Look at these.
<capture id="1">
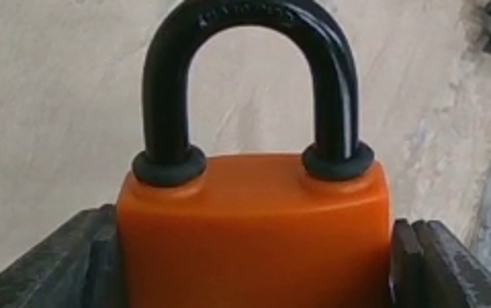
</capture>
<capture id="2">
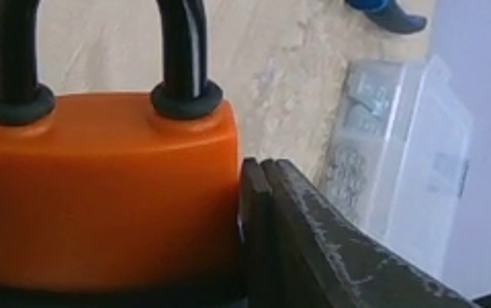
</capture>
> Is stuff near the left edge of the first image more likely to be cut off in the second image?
Yes
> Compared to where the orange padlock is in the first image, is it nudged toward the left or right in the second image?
Left
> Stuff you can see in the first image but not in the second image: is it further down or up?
Up
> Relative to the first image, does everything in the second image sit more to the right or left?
Left
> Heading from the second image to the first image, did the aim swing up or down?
Up
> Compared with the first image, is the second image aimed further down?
Yes
